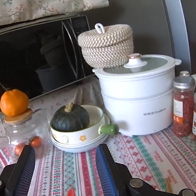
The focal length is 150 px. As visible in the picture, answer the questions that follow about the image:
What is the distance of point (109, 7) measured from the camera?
789 millimetres

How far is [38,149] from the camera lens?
498 millimetres

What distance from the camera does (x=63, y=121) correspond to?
0.451 metres

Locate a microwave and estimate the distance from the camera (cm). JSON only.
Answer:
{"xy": [31, 63], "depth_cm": 56.7}

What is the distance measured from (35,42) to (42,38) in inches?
1.24

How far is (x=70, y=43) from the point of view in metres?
0.654

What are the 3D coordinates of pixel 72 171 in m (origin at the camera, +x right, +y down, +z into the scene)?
(-0.057, 0.176, 0.401)

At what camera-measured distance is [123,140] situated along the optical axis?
48.8 centimetres

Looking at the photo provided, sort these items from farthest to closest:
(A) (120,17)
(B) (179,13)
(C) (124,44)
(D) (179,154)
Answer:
(A) (120,17) → (B) (179,13) → (C) (124,44) → (D) (179,154)

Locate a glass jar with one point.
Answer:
(26, 133)

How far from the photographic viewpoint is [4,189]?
0.220ft

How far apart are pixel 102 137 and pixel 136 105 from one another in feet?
0.401

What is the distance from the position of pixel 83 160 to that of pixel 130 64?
28.8 centimetres

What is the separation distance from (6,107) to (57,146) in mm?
174

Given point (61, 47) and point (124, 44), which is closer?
point (124, 44)

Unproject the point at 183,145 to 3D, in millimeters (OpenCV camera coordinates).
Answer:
(225, 118, 410)

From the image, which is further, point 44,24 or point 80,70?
point 80,70

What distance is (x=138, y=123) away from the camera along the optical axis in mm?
459

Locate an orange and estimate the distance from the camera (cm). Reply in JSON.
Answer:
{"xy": [14, 102], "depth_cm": 42.8}

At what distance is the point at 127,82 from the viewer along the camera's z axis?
42.2 cm
